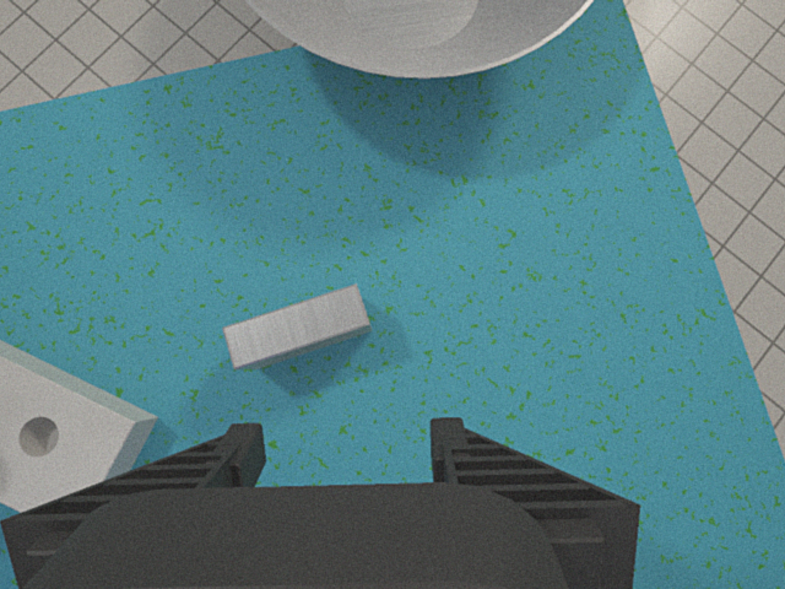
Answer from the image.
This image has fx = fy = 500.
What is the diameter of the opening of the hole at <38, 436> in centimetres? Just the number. 1.8
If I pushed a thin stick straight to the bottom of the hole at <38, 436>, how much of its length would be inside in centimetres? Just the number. 1.2
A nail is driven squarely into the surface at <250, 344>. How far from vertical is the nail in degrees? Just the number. 0
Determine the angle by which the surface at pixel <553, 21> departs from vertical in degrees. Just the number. 37
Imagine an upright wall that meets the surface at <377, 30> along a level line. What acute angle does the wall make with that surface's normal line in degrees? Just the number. 1
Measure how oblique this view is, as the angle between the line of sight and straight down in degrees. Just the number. 8
